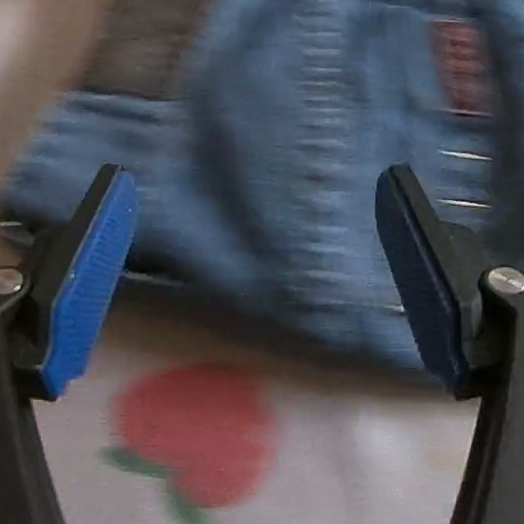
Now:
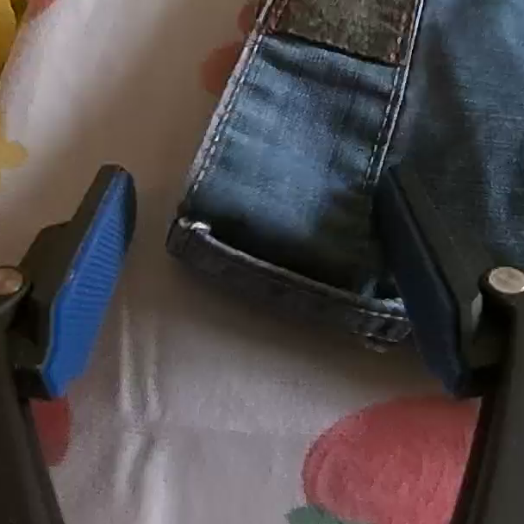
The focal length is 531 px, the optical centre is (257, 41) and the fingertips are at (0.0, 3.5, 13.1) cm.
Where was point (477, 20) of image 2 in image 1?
[246, 60]
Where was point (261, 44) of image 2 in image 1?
[63, 98]
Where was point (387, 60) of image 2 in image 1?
[161, 98]
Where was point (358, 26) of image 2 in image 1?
[139, 79]
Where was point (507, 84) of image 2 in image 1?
[259, 109]
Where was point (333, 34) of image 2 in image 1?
[120, 83]
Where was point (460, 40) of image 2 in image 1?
[225, 77]
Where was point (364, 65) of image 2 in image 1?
[141, 103]
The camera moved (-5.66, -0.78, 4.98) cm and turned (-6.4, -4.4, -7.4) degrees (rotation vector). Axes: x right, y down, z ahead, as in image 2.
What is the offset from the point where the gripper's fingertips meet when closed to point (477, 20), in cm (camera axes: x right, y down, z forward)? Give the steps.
Match in image 1: (246, 60)
Lens distortion: too large to triangulate
Depth by eye ≈ 15.2 cm
Right of the camera ≈ 6.7 cm
Down from the camera ≈ -0.7 cm
Offset = (right, down, depth) - fingertips = (6.7, -0.7, 15.2) - (0.0, 3.5, 13.1) = (6.7, -4.2, 2.1) cm
Between the fingers? no
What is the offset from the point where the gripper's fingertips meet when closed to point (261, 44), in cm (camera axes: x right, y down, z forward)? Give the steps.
Match in image 1: (63, 98)
Lens distortion: too large to triangulate
Depth by eye ≈ 13.7 cm
Right of the camera = (x - centre x) × depth / focal length = (261 - 257) × 13.7 / 531 = 0.1 cm
Down from the camera = (y - centre y) × depth / focal length = (44 - 41) × 13.7 / 531 = 0.1 cm
Offset = (right, down, depth) - fingertips = (0.1, 0.1, 13.7) - (0.0, 3.5, 13.1) = (0.1, -3.4, 0.6) cm
Between the fingers? no
